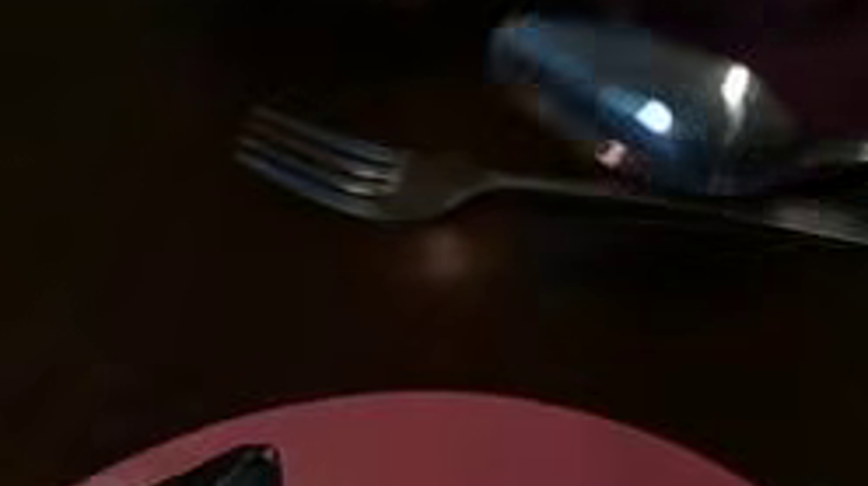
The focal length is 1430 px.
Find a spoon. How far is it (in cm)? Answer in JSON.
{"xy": [684, 117], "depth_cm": 28.2}
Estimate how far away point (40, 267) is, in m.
0.344
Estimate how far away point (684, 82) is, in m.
0.284
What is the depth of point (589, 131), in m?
0.293
